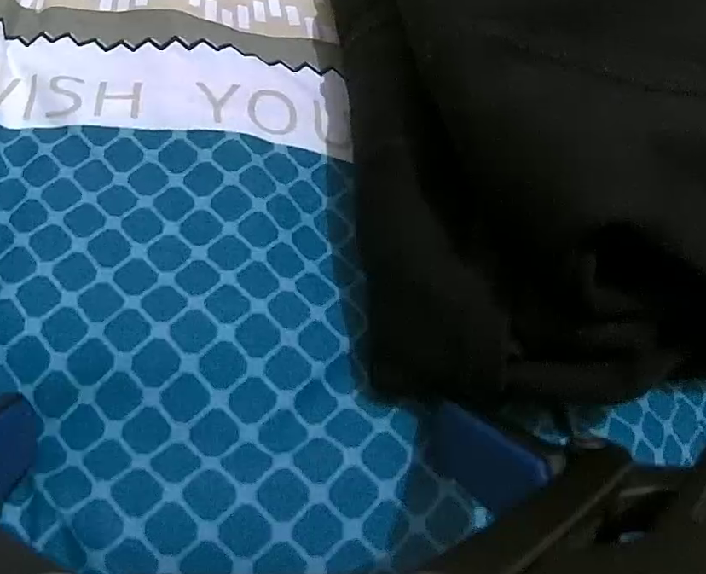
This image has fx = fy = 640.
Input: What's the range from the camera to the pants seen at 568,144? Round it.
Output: Close to 15 centimeters.
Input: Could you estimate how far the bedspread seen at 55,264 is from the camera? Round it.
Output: It's about 15 centimeters away.
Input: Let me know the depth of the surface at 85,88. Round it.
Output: Approximately 18 centimeters.
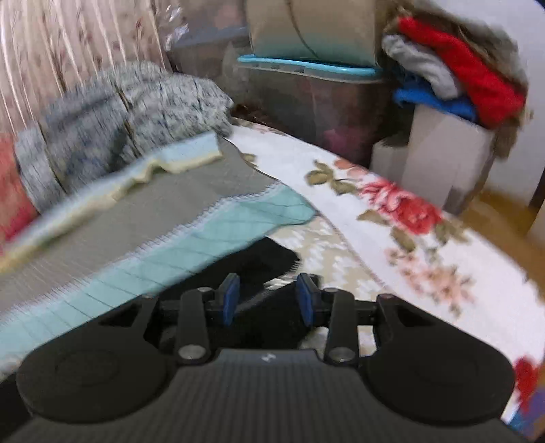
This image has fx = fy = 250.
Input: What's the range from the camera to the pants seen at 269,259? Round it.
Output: Close to 27 centimeters.
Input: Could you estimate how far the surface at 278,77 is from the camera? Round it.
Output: It's about 46 centimeters away.
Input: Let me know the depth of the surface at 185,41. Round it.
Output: Approximately 82 centimeters.
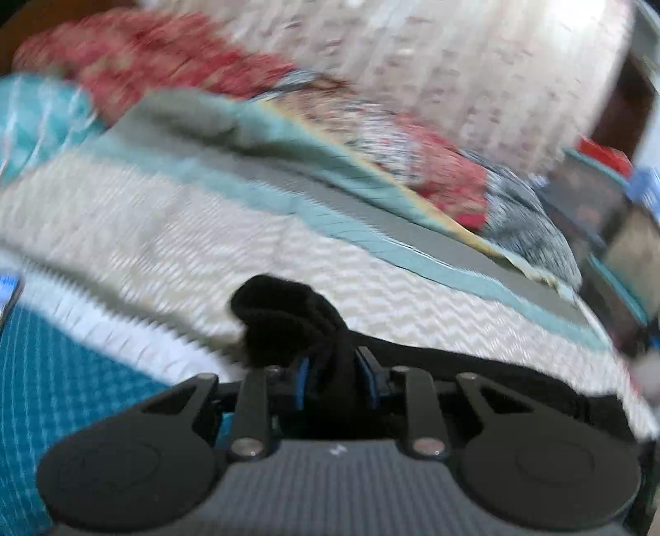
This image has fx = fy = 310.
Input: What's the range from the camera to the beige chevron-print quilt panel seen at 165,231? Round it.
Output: Close to 30 centimeters.
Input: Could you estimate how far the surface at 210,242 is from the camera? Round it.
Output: It's about 32 centimeters away.
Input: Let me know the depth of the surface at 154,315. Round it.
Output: Approximately 22 centimeters.
